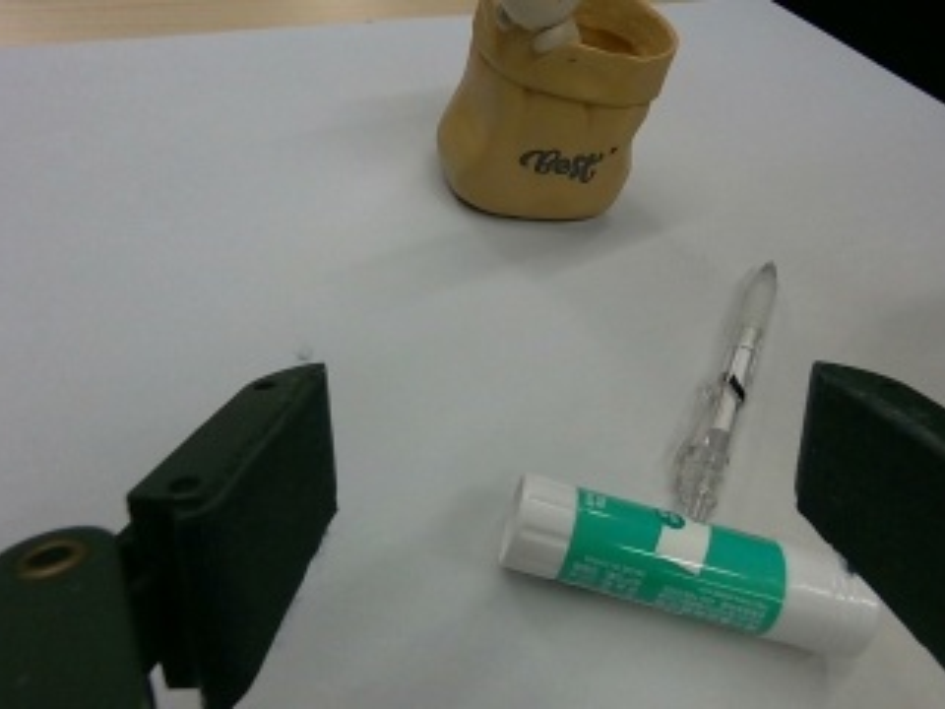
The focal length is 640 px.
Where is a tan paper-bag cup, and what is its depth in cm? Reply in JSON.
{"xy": [562, 101], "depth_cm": 23.4}
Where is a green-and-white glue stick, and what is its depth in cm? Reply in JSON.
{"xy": [689, 565], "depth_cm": 16.1}
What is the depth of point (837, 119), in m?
0.434
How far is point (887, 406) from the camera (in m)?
0.081
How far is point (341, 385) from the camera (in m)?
0.201
